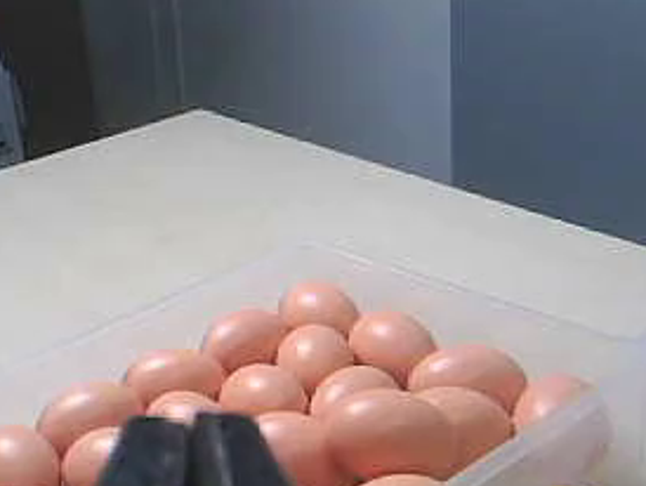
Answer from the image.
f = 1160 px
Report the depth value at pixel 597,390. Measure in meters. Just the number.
0.544
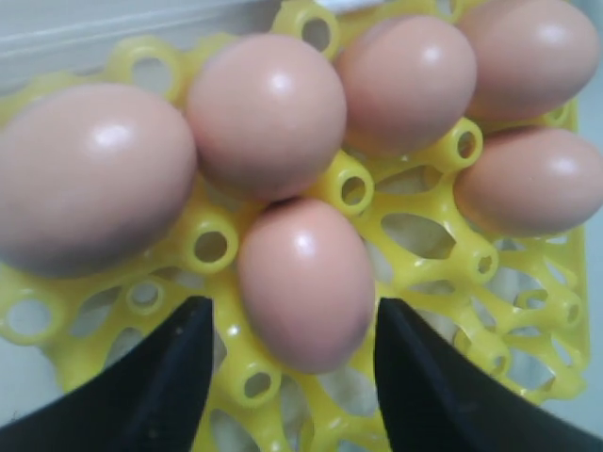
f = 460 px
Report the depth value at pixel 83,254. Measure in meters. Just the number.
0.098
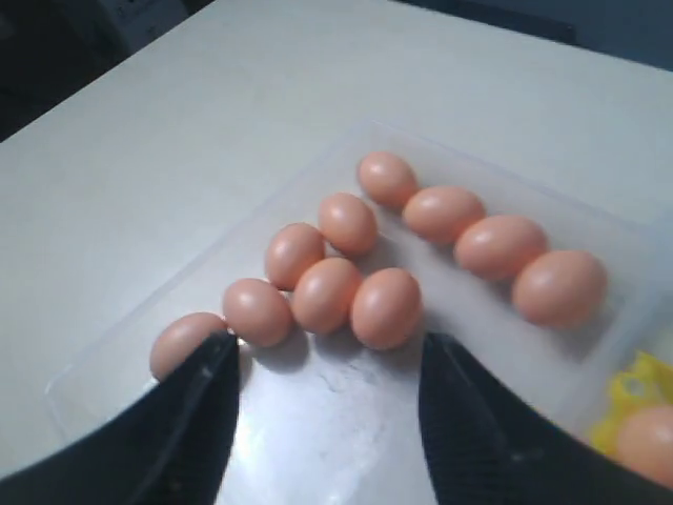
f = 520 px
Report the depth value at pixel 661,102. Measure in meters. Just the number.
0.450
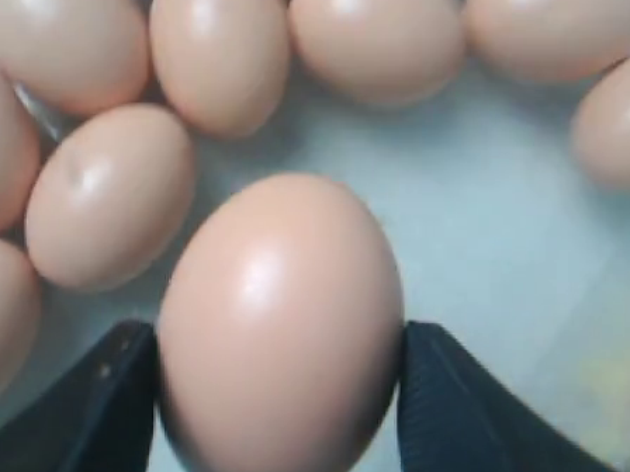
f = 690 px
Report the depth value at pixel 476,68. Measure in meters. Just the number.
0.264
